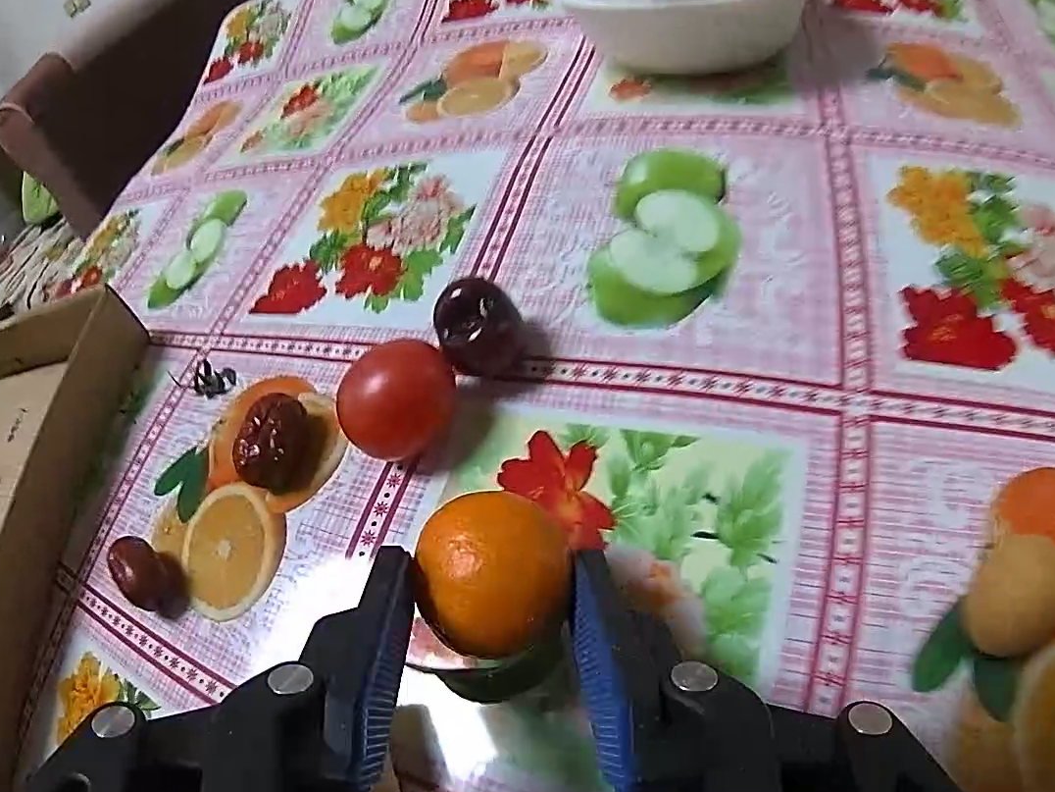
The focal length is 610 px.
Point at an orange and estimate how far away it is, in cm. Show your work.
Location: (489, 554)
Opposite edges: (491, 491), (494, 657)
Size in the image = sqrt((494 - 491)**2 + (657 - 491)**2) = 166 px
True size ~ 3.2 cm
Depth = focal length * true size / size in the image = 610 * 3.2 / 166 = 11.8 cm
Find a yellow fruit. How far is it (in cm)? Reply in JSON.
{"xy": [233, 546], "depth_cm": 17.7}
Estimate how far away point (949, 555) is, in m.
0.107
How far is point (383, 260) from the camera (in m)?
0.230
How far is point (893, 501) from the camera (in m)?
0.119
